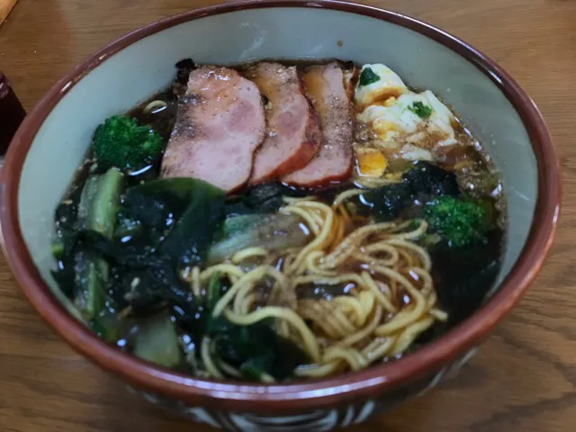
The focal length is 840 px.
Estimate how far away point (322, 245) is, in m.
0.293
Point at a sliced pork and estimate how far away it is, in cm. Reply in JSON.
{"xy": [216, 129], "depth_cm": 32.3}
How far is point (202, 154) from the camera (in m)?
0.313
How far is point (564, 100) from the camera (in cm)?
34.7
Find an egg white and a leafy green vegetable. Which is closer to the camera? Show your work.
Egg white: at (409, 122), depth ≈ 31.8 cm
Leafy green vegetable: at (84, 258), depth ≈ 27.3 cm
Comparison: 27.3 < 31.8
Closer: leafy green vegetable
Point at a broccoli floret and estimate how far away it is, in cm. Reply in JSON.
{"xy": [459, 220], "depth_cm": 28.5}
